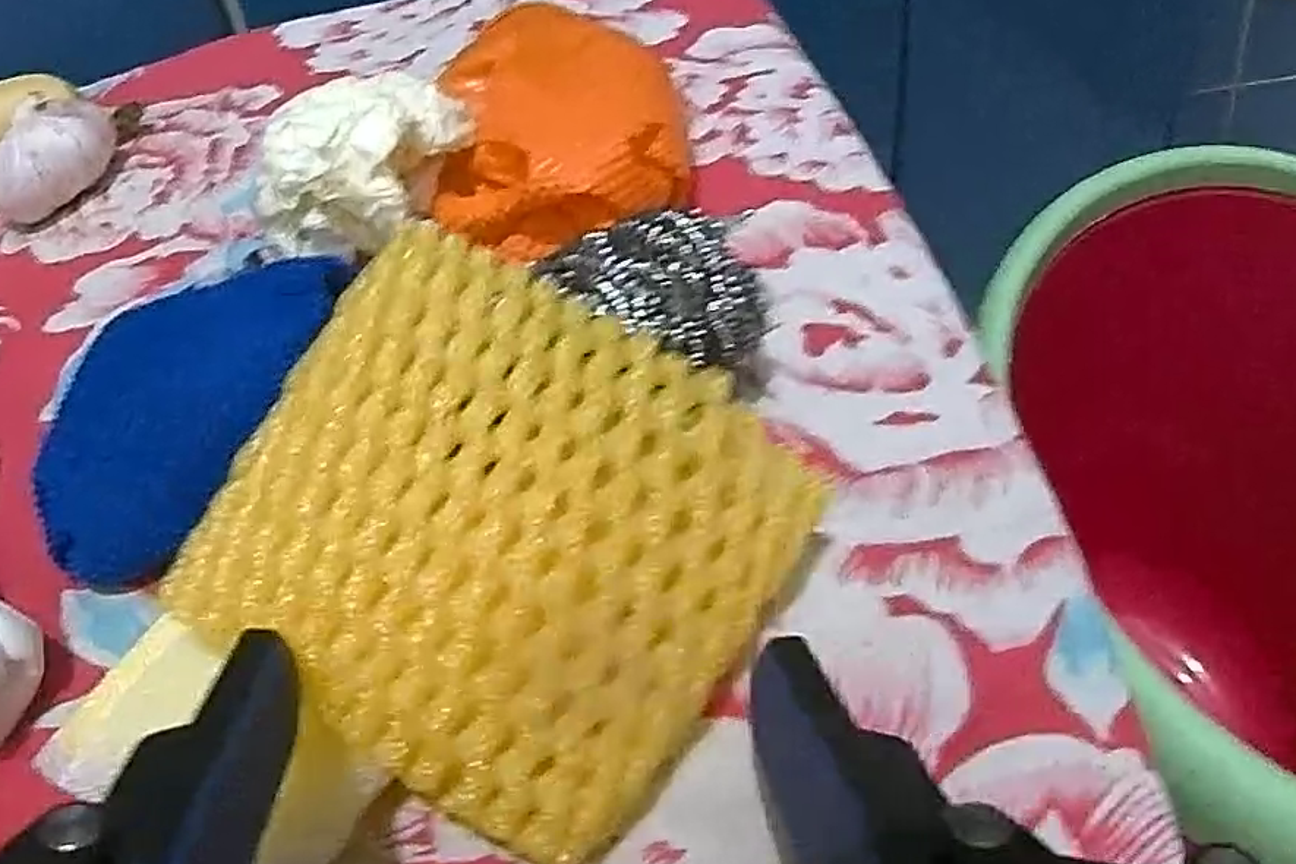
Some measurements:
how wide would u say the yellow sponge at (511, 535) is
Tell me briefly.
roughly 8.3 centimeters

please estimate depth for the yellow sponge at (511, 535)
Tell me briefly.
13.6 centimeters from the camera.

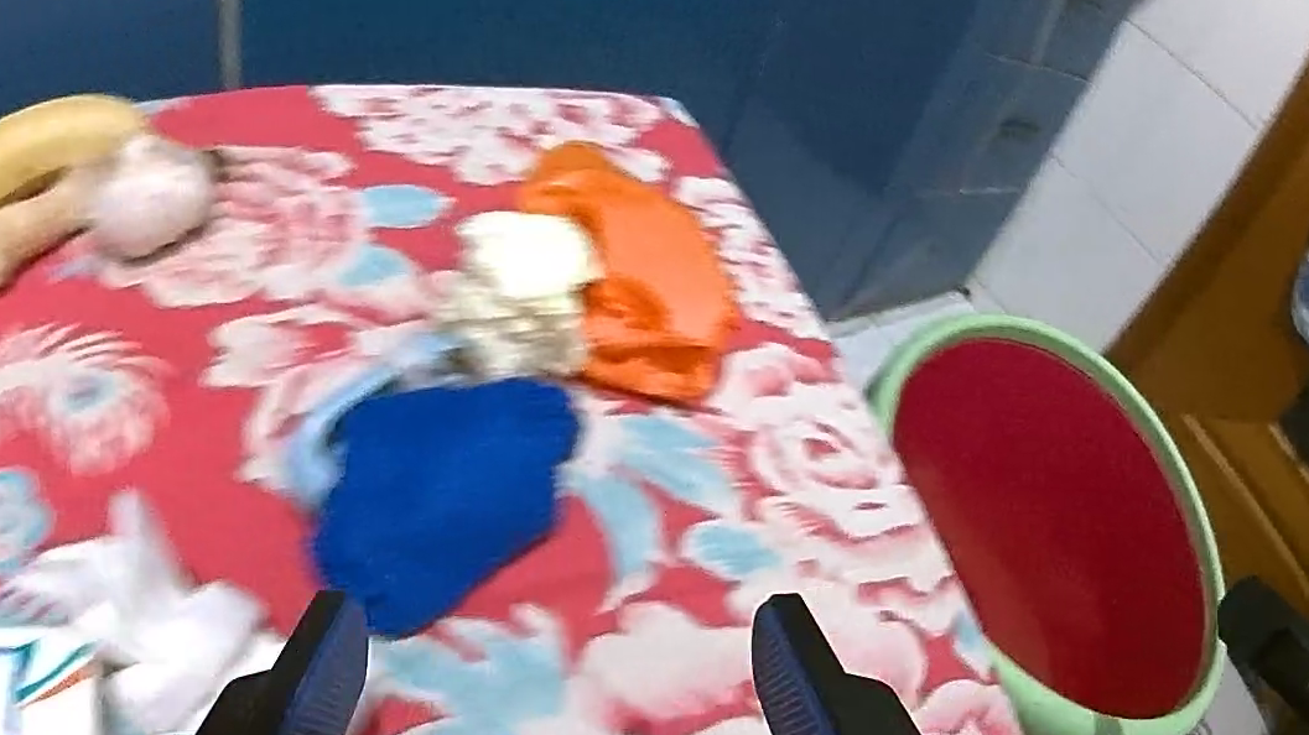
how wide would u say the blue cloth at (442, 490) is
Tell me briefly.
roughly 6.1 centimeters

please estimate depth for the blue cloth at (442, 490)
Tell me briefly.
20.2 centimeters from the camera.

